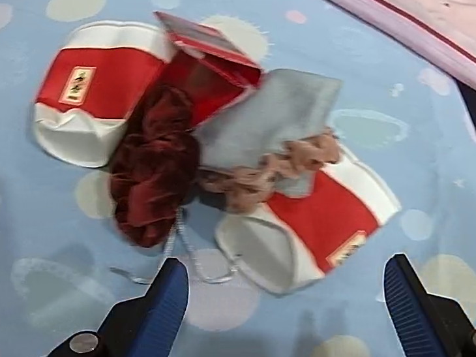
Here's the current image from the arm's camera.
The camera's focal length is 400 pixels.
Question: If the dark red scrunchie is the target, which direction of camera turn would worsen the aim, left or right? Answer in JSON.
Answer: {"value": "right"}

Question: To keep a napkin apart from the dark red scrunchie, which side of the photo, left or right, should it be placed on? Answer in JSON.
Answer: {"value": "right"}

